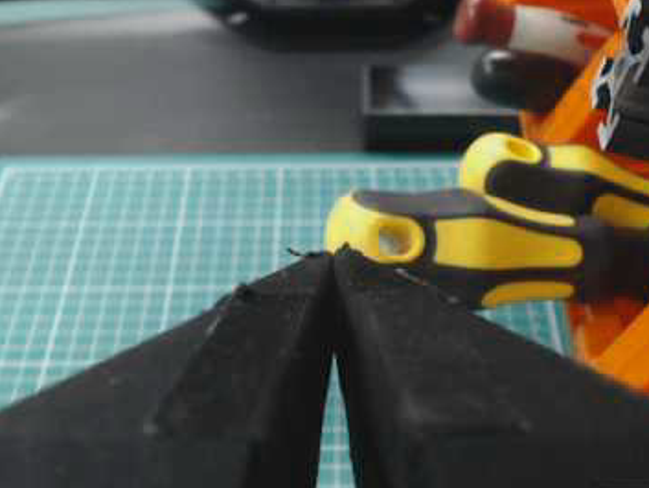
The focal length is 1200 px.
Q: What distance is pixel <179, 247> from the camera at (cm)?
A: Around 52.3 cm.
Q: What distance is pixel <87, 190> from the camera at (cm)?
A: Around 55.2 cm.
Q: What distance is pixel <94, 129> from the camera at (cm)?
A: Around 59.3 cm.
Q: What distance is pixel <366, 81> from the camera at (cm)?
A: Around 59.3 cm.
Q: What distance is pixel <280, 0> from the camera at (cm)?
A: Around 66.2 cm.
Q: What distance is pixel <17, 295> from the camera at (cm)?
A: Around 50.0 cm.
